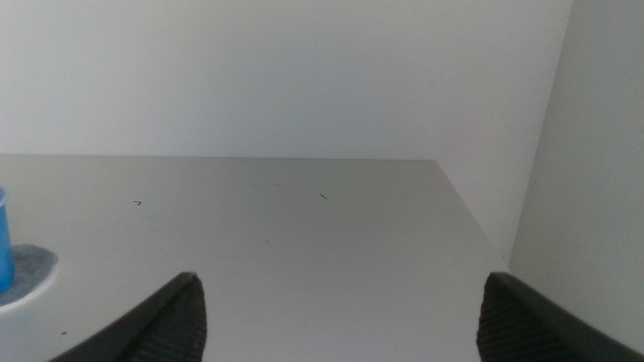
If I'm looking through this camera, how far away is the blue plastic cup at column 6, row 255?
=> approx. 37.4 cm
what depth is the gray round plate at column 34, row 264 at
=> approx. 40.6 cm
